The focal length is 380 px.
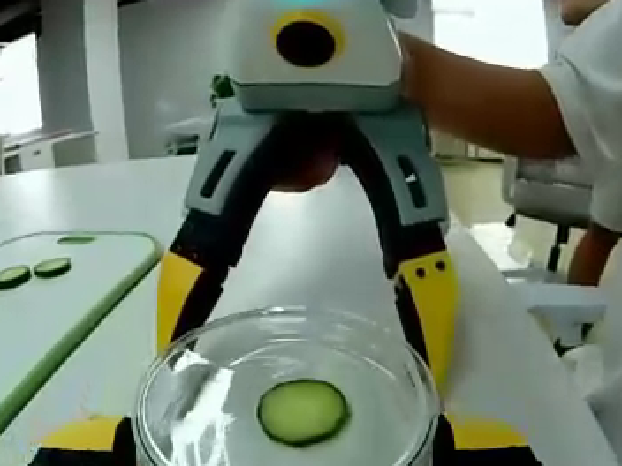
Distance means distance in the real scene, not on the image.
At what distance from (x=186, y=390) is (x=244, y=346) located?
0.03 meters

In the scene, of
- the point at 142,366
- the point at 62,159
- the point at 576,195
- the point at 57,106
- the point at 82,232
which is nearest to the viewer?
the point at 142,366

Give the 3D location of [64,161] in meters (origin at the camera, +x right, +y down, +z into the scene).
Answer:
(-2.546, -0.763, 3.229)

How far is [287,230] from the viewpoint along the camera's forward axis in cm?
32.1

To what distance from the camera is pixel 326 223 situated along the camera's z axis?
334mm

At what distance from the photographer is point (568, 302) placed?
0.35 meters

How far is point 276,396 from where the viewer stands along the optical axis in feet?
0.44

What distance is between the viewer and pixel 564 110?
248mm

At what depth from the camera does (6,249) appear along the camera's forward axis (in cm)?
28.1

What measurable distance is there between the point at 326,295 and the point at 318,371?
0.233 ft

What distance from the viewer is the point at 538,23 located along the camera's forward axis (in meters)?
3.87

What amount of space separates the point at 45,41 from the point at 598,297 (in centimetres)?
521.6

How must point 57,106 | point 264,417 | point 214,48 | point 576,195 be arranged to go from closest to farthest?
point 264,417
point 576,195
point 57,106
point 214,48

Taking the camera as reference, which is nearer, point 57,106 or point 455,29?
point 57,106

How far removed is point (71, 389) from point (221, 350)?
7.5 cm

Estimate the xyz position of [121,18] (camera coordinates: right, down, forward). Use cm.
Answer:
(-272.3, -319.7, 431.9)

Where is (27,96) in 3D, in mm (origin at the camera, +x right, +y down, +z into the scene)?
(-4037, -2021, 3973)

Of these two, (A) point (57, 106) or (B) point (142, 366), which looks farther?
(A) point (57, 106)

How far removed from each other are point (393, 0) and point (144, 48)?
554.5 centimetres

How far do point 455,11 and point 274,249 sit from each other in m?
5.12

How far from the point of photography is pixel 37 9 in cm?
329.2

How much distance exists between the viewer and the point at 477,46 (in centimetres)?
413.2

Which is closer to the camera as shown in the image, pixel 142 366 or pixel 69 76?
pixel 142 366
